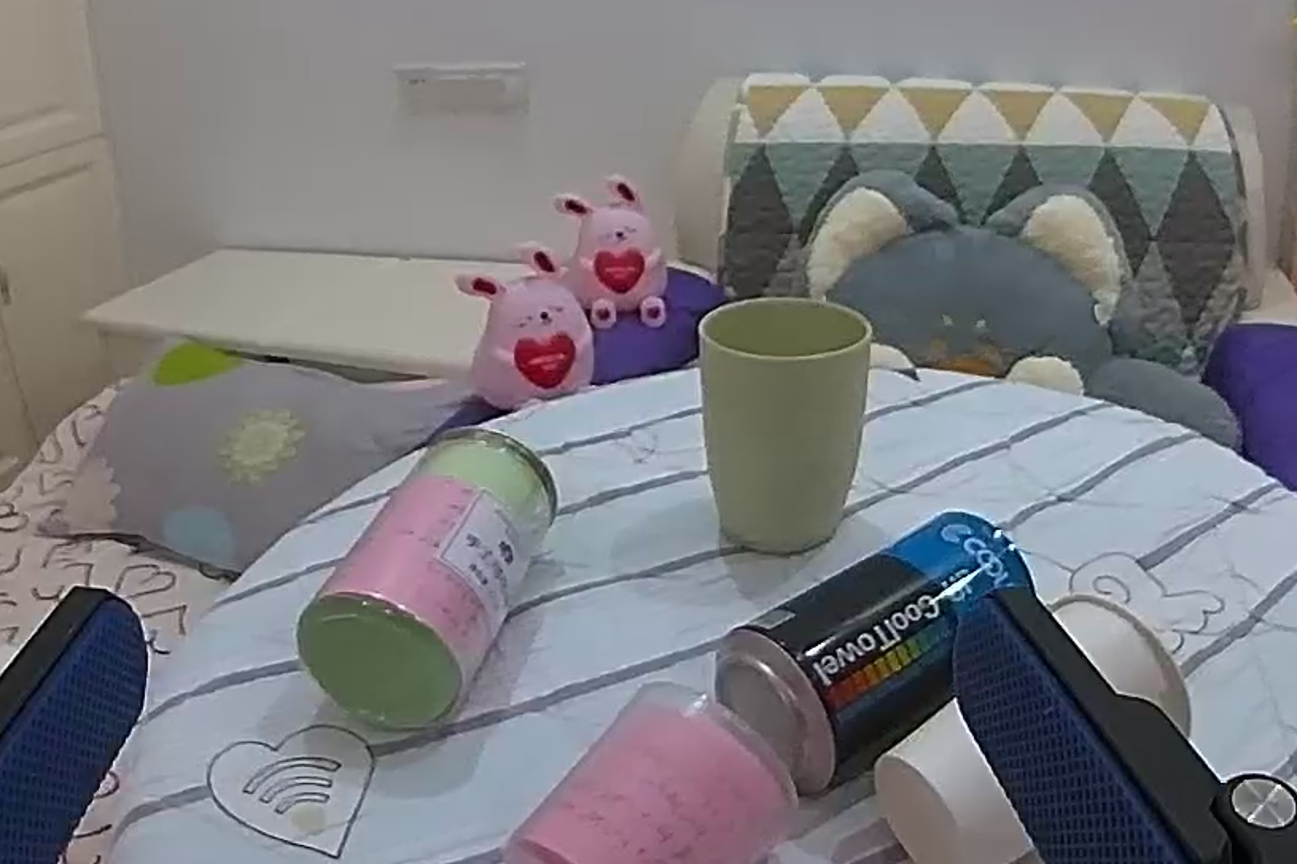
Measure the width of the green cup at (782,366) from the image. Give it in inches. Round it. I'd put it at 3 in.
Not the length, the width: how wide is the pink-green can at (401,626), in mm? Approximately 64 mm.
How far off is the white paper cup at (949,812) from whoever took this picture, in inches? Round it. Maybe 9 in.
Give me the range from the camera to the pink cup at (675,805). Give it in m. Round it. I'd say 0.25 m.
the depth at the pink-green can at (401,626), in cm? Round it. Somewhere near 33 cm.
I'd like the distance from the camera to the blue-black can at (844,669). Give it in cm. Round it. Depth: 29 cm.
